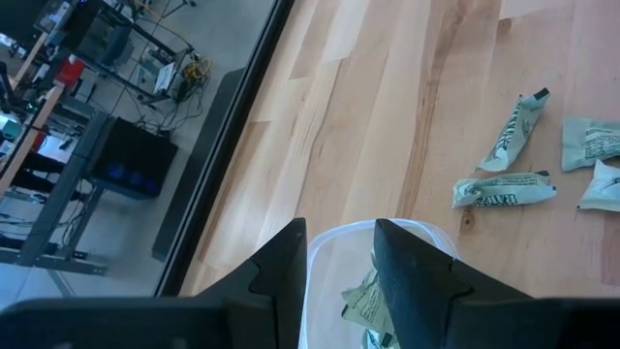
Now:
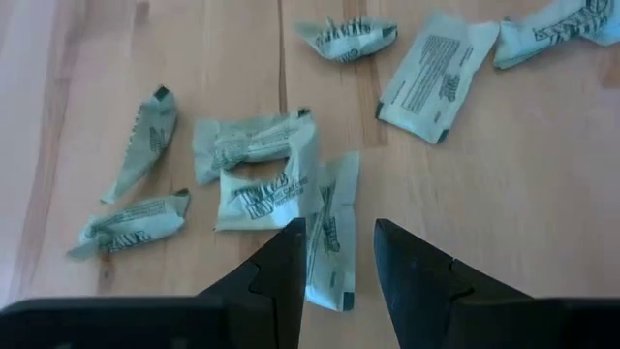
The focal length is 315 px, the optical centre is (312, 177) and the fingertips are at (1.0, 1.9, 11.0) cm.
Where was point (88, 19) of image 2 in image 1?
[453, 36]
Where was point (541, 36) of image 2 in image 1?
out of view
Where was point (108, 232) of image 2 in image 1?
[481, 190]
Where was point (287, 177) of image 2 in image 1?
out of view
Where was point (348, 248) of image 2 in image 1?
out of view
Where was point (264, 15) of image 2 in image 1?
out of view
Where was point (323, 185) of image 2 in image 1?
out of view
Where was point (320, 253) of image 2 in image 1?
out of view
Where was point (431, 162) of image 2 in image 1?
out of view
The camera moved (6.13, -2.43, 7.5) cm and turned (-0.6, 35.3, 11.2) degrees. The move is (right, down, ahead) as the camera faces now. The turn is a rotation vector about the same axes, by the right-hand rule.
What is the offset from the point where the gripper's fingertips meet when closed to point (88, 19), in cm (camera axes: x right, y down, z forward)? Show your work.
Match in image 1: (453, 36)
Lens distortion: small
With the camera's turn undone = (453, 36) rotated by (0.6, -35.3, -11.2) degrees = (222, 34)
Disparity in x = 222 - 88 = 134 px
Pixels from centre = 222 - 312 = -90 px
Depth = (focal length * move right - pixels from centre * move ahead) / disparity = (315 * 6.13 - (-90) * 7.5) / 134 = (1930.95 - (-675)) / 134 = 2605.95 / 134 = 19.4 cm
Right of the camera ~ -14.0 cm
Down from the camera ~ -9.9 cm
Offset = (right, down, depth) - fingertips = (-14.0, -9.9, 19.4) - (1.0, 1.9, 11.0) = (-15.0, -11.8, 8.4) cm
If I closed now, would that point be between the fingertips? no
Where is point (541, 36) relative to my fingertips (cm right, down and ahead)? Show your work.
Match in image 1: out of view, so can't triangulate
Estimated depth ~ 12.8 cm
Right of the camera = (x - centre x) * depth / focal length = (541 - 312) * 12.8 / 315 = 9.3 cm
Down from the camera = (y - centre y) * depth / focal length = (36 - 177) * 12.8 / 315 = -5.7 cm
Offset = (right, down, depth) - fingertips = (9.3, -5.7, 12.8) - (1.0, 1.9, 11.0) = (8.3, -7.6, 1.8) cm
If I closed now, would that point be between the fingertips? no
